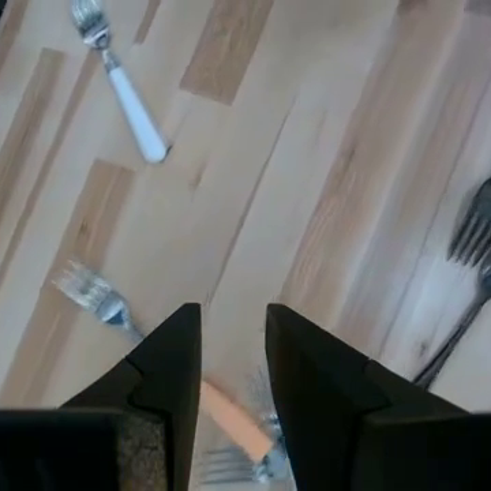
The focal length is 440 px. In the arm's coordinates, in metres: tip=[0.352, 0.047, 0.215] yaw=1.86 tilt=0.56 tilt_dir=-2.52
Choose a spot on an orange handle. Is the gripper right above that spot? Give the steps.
Orange handle: at (228, 413)
Going straight down, the gripper lands at: (268, 321)
Offset right in the image: about -0.029 m
Offset up in the image: about -0.065 m
Image right, in the arm's axes = (cos(yaw), sin(yaw)) = (cos(1.86), sin(1.86)) = (-0.285, 0.958)
Image up, in the arm's axes = (-sin(yaw), cos(yaw)) = (-0.958, -0.285)
Move = offset right * image right + offset up * image up = -0.029 * (-0.285, 0.958) + (-0.065) * (-0.958, -0.285) = (0.071, -0.009) m
Target = tip + move = (0.352, 0.047) + (0.071, -0.009) = (0.423, 0.038) m
Length of the move = sqrt(0.071^2 + (-0.009)^2) = 0.072 m
Lined up (within 0.02 m)? 0.072 >= 0.02, so no
